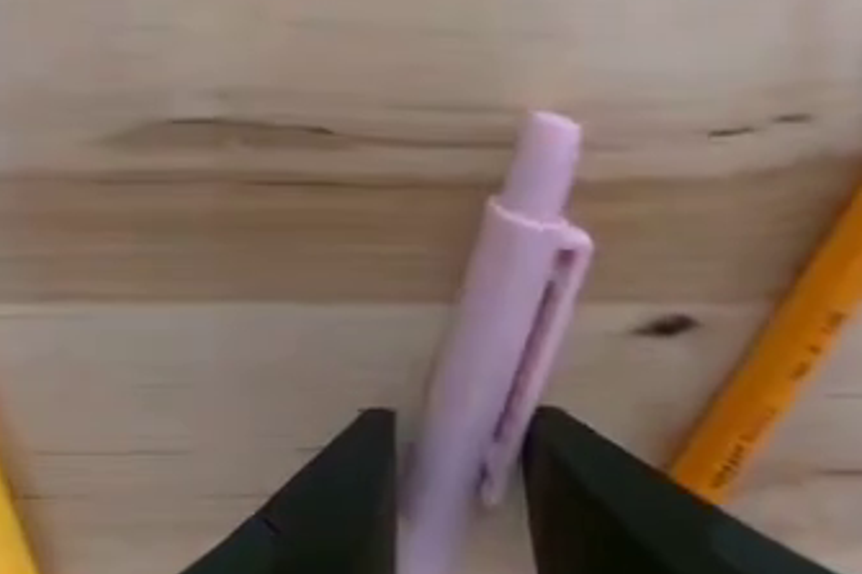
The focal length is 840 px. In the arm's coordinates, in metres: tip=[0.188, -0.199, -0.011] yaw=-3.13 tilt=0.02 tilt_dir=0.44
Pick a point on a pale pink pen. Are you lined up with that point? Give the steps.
Pale pink pen: pixel (528, 263)
Spot straight below the gripper: (472, 442)
Offset right in the image ≈ 0.005 m
Offset up in the image ≈ 0.025 m
Image right, in the arm's axes = (cos(yaw), sin(yaw)) = (cos(-3.13), sin(-3.13)) = (-1.000, -0.012)
Image up, in the arm's axes = (-sin(yaw), cos(yaw)) = (0.012, -1.000)
Move = offset right × image right + offset up × image up = 0.005 × (-1.000, -0.012) + 0.025 × (0.012, -1.000) = (-0.005, -0.025) m
Goal = tip + move = (0.188, -0.199) + (-0.005, -0.025) = (0.183, -0.224) m
Distance to move = √((-0.005)² + (-0.025)²) = 0.025 m
Lined up (within 0.02 m)? 0.025 ≥ 0.02, so no
